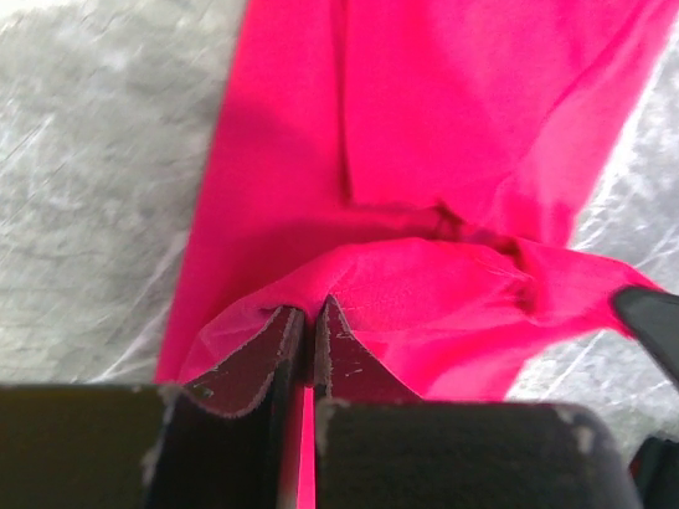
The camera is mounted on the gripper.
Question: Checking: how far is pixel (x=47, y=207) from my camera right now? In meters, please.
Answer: 0.156 meters

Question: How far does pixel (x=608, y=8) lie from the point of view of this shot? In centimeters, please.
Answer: 22.5 centimeters

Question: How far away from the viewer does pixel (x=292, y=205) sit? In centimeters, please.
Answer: 19.2 centimeters

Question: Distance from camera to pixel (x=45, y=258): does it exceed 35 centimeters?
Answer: no

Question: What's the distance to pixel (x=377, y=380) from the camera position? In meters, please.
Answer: 0.084 meters

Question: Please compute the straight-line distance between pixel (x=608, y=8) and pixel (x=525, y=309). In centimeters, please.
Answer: 14.7 centimeters

